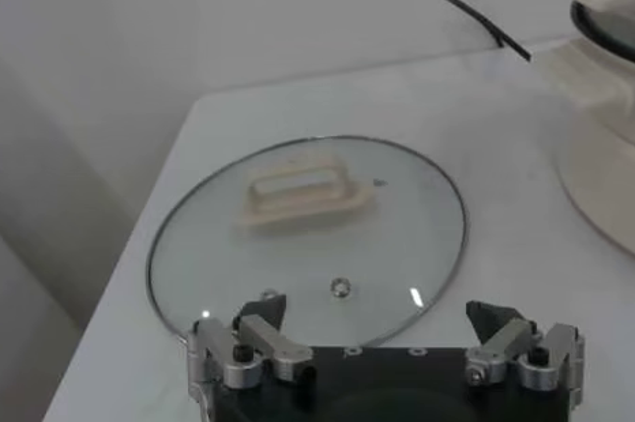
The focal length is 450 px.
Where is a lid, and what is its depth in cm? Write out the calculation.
Position in the image: (326, 222)
Edges: (160, 230), (464, 247)
Span in the image = √((464 - 160)² + (247 - 230)²) = 304 px
Real span ≈ 27.6 cm
Distance = focal length · real span / span in the image = 450 · 27.6 / 304 = 40.9 cm
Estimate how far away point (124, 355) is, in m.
0.327
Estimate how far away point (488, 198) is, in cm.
40.1
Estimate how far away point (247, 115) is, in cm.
58.4
